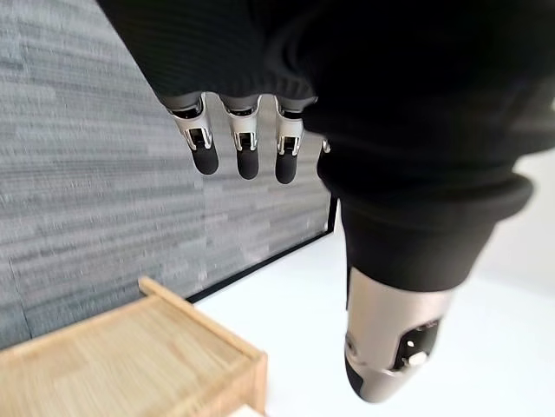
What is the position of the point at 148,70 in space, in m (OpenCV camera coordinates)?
(-0.040, -0.045, 0.080)

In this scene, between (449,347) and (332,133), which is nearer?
(332,133)

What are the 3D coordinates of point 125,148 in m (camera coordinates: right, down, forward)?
(-0.336, -0.159, 0.577)

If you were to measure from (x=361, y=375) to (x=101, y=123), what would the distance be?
0.64 m

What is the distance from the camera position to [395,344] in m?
0.07

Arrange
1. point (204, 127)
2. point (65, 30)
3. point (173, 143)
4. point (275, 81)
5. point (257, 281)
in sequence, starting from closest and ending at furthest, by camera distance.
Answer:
point (275, 81)
point (204, 127)
point (65, 30)
point (173, 143)
point (257, 281)

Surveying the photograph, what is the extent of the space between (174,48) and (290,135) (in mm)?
104

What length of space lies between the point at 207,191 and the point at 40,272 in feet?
1.28

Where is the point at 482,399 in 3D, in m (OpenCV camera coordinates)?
(0.381, 0.336, 0.519)

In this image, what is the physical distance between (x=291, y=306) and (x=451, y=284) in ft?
2.70

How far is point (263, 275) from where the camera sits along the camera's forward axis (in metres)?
1.00

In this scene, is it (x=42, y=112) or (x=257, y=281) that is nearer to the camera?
(x=42, y=112)

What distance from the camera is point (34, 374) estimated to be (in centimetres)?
40.1

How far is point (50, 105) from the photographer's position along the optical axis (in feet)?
1.57

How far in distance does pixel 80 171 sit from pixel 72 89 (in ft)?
0.49

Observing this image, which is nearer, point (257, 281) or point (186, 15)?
point (186, 15)

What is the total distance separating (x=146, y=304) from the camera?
2.063 feet

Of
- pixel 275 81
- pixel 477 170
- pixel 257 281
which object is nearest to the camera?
pixel 477 170

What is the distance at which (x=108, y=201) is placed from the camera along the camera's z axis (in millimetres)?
574

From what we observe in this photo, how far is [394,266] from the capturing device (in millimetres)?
58

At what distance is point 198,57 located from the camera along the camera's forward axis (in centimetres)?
7.2

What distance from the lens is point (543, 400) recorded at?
1.694 ft

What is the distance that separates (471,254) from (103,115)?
66.1cm
